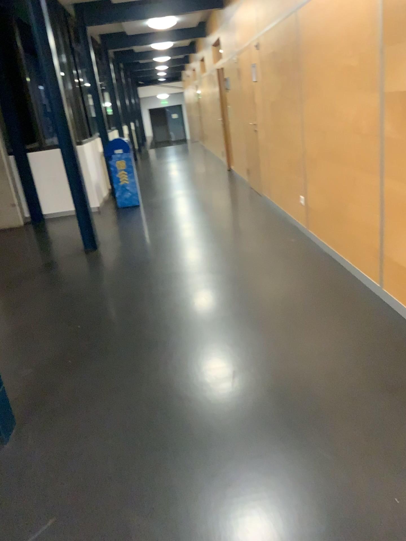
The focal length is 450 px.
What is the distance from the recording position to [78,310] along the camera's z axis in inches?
141

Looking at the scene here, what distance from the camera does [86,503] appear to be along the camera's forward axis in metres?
1.77

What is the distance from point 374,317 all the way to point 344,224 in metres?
0.95

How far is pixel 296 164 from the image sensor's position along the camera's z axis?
15.1 feet

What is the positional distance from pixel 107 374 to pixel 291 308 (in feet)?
4.33

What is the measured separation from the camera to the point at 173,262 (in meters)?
4.38

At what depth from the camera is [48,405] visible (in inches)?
95.6

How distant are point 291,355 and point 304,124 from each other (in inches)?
96.2

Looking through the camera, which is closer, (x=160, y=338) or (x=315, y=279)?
(x=160, y=338)

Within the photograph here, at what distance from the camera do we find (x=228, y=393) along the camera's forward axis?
232cm

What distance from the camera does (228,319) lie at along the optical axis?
10.2 ft

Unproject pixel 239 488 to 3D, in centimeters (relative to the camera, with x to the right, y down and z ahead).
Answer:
(14, 86, 174)

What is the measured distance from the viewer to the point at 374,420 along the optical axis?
1988 mm

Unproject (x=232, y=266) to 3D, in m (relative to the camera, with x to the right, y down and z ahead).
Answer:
(0.28, 0.02, 4.09)

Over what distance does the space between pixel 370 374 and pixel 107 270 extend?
9.11 ft

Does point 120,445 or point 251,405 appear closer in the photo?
point 120,445

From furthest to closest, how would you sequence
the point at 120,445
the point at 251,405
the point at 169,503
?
the point at 251,405 → the point at 120,445 → the point at 169,503

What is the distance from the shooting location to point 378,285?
3.14 metres

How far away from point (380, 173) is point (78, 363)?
2.20 metres

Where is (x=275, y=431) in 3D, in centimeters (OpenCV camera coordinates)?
(32, 74, 201)

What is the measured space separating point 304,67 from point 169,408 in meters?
3.16

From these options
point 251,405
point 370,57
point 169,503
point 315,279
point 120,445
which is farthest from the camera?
point 315,279

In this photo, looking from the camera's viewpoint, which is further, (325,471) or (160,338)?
(160,338)
